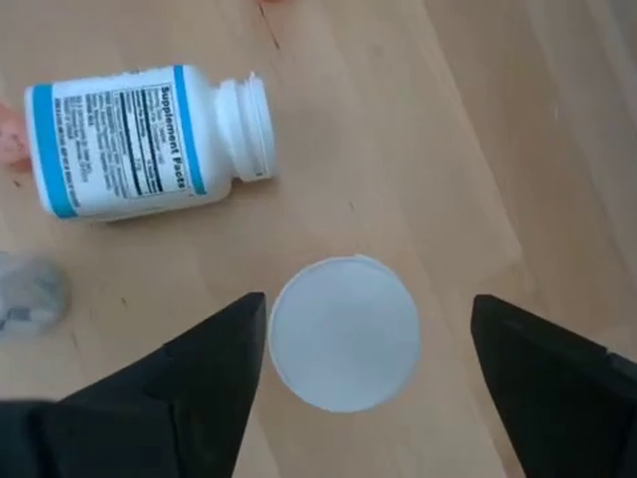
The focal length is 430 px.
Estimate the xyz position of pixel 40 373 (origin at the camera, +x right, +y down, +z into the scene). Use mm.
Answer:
(-114, 55, 178)

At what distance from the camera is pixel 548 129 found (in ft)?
0.675

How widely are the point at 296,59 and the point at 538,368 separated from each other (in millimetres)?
167

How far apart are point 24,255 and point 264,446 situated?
126 mm

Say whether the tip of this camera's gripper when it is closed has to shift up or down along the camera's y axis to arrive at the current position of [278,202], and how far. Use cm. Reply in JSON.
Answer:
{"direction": "up", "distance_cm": 3.5}

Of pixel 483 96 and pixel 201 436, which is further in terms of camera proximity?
pixel 483 96

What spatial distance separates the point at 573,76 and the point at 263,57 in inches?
5.98

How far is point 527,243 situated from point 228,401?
0.557 feet

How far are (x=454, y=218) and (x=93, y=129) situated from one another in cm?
15.1

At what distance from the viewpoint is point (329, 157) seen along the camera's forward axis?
0.195 metres

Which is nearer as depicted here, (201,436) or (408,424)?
(201,436)

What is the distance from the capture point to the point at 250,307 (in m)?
0.095

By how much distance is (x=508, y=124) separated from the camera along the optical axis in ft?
0.669

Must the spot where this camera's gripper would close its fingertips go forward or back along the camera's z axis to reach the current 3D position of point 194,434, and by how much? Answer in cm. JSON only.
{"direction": "back", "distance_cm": 4.3}

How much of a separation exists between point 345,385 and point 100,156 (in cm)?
11.1

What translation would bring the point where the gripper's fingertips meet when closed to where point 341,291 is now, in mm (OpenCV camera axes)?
(-6, -3, 19)

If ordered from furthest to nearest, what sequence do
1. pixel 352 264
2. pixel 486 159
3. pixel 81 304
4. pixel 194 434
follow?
1. pixel 486 159
2. pixel 81 304
3. pixel 352 264
4. pixel 194 434

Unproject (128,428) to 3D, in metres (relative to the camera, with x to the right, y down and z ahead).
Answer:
(-0.021, 0.021, 0.048)

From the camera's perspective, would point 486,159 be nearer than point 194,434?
No

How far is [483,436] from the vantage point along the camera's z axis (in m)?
0.194

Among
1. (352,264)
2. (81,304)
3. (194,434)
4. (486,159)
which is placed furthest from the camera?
(486,159)

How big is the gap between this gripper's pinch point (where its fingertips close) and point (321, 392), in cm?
3.2

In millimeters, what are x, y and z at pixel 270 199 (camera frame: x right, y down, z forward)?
(-21, -17, 192)

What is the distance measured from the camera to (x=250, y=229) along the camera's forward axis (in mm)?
190

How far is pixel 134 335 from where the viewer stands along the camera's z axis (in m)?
0.183

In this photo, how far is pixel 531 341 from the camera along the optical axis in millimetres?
78

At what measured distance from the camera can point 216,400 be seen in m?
0.074
